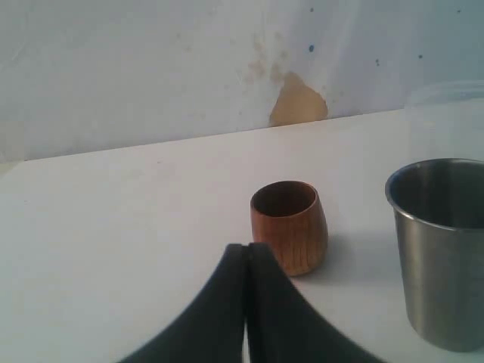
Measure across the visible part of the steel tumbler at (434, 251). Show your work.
Actual span ≈ 13.2 cm
Opposite edges: (434, 159), (434, 345)
Span in pixels = 345 - 159 = 186 px
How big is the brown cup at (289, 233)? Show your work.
Actual span ≈ 9.1 cm
Opposite edges: (280, 182), (298, 275)
Span in pixels = √((298 - 280)² + (275 - 182)²) = 95 px
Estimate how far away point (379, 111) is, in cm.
68.9
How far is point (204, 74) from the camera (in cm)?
70.1
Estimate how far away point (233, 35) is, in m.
0.66
